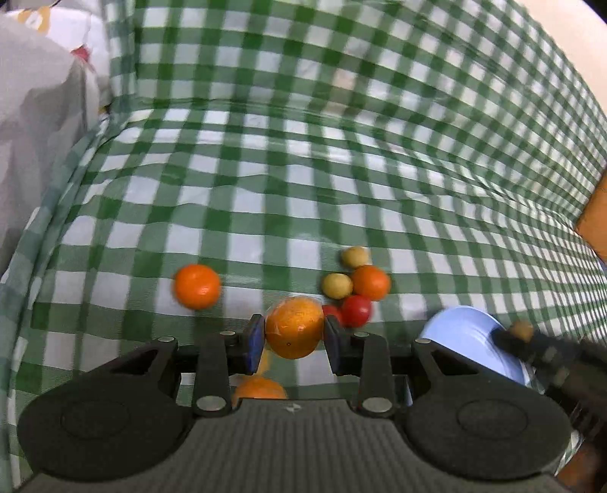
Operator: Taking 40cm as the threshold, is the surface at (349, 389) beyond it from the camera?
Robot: No
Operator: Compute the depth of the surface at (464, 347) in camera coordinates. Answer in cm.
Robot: 27.3cm
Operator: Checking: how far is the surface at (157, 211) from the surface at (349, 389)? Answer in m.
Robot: 0.252m
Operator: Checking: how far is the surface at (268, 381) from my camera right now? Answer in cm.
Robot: 19.2cm
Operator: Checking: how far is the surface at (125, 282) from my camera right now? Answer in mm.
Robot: 214mm
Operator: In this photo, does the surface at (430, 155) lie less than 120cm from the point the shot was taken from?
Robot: Yes
